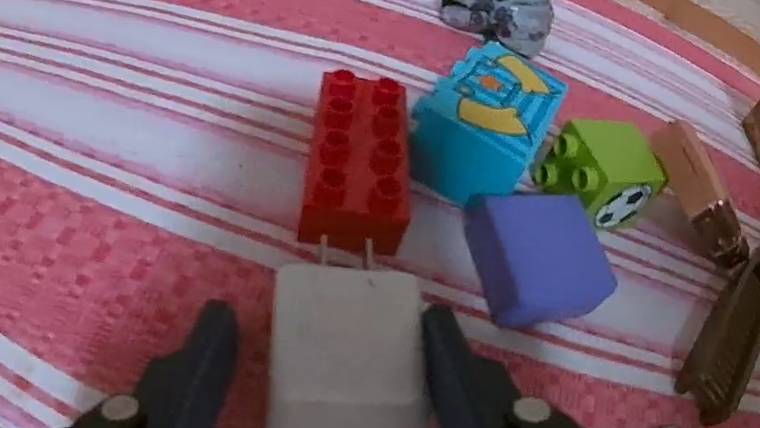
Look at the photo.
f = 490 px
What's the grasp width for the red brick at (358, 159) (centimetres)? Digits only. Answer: 3.1
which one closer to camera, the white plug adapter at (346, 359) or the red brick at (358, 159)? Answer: white plug adapter
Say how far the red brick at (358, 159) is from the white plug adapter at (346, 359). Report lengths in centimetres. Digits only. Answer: 6.5
